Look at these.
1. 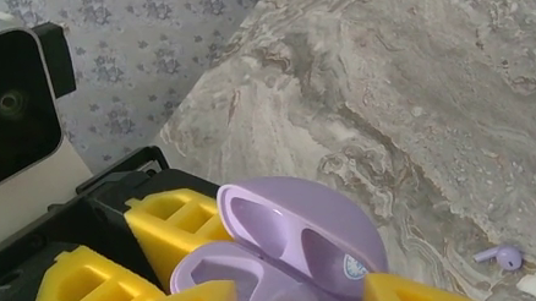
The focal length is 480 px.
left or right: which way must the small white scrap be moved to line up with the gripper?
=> left
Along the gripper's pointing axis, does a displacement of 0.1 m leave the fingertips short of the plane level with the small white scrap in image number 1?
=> yes
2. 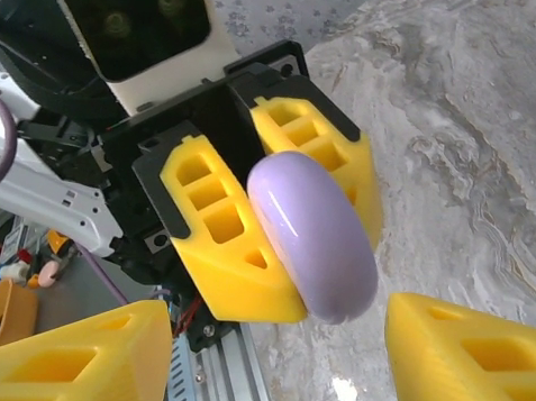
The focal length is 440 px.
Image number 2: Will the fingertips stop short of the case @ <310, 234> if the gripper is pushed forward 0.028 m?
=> no
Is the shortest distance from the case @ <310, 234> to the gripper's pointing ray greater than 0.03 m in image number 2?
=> no
